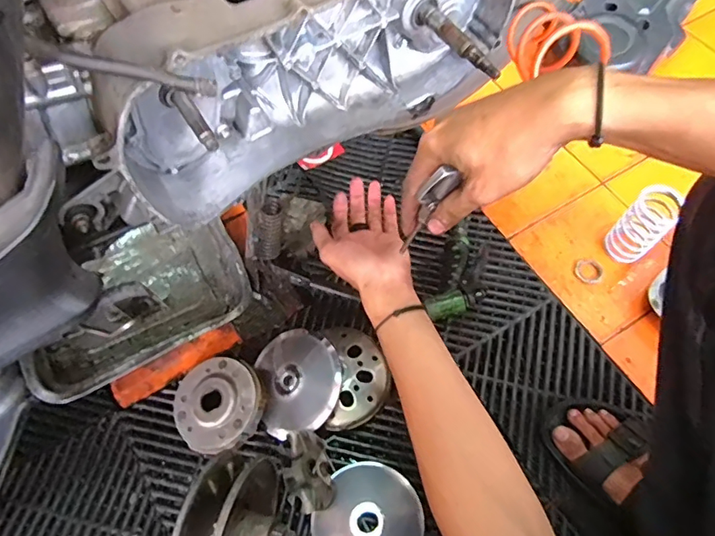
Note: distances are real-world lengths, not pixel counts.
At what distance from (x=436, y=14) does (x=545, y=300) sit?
0.407 metres

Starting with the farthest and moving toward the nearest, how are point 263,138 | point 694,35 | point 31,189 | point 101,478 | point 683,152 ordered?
1. point 694,35
2. point 101,478
3. point 263,138
4. point 31,189
5. point 683,152

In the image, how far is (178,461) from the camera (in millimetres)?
633

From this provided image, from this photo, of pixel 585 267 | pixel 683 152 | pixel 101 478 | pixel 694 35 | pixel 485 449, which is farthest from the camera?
pixel 694 35

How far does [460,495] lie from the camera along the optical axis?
372mm

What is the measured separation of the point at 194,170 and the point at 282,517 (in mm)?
420

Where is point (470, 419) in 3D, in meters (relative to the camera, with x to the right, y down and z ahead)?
(0.095, 0.127, 0.421)

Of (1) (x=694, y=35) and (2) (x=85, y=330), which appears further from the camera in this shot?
(1) (x=694, y=35)

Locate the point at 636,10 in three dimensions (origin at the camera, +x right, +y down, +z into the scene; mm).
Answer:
(475, -439, 857)

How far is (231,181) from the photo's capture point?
21.35 inches

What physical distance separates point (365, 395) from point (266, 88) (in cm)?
38.2

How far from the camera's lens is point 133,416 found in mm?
653

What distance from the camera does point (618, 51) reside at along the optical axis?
0.831 m

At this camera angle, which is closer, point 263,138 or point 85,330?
point 85,330

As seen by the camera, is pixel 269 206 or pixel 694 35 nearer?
pixel 269 206

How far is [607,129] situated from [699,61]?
82.4 cm

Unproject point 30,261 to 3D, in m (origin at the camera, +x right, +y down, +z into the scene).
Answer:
(-0.244, -0.005, 0.376)

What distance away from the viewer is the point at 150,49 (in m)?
0.387

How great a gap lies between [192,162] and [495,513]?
0.450m

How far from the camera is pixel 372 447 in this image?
2.087 ft

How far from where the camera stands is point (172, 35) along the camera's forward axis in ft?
1.277

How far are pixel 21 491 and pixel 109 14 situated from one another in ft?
1.835

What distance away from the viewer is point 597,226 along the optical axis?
2.542ft
